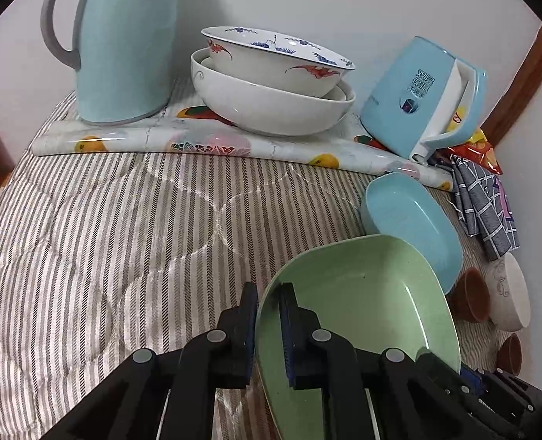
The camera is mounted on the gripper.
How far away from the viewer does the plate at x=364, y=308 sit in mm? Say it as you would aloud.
one hundred forty-eight millimetres

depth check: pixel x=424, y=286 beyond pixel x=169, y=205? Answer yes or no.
no

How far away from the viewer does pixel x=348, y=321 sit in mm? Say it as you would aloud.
one hundred forty-two millimetres

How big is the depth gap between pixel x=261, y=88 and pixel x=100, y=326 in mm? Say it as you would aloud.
fifty-six millimetres

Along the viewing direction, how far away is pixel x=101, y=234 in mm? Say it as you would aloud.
one hundred fifty-four millimetres

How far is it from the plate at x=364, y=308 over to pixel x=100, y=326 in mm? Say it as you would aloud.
one hundred eighty-two millimetres

